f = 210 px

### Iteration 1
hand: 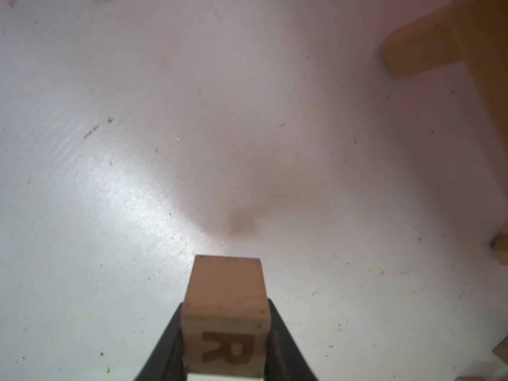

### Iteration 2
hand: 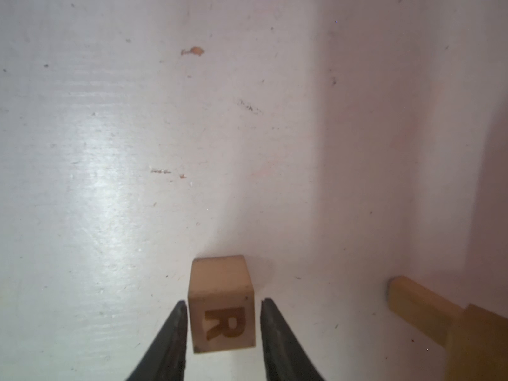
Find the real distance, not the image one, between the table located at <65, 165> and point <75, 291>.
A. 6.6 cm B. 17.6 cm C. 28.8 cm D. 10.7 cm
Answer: A
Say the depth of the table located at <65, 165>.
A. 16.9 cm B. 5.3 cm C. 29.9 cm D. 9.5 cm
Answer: D
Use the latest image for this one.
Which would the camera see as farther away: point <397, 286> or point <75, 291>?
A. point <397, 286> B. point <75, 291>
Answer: A
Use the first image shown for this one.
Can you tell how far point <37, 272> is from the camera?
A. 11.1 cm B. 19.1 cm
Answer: A
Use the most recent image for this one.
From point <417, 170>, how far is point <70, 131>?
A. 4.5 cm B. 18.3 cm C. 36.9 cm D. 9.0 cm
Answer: B
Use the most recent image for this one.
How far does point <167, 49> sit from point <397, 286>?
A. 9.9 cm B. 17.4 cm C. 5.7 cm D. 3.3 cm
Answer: B
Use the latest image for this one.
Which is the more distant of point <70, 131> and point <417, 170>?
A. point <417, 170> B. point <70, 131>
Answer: A
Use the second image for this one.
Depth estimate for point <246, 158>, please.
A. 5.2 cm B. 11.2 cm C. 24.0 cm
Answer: B
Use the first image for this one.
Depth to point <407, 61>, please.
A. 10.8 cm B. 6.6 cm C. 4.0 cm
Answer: A
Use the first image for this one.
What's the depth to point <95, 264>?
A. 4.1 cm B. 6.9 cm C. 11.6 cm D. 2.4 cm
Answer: C
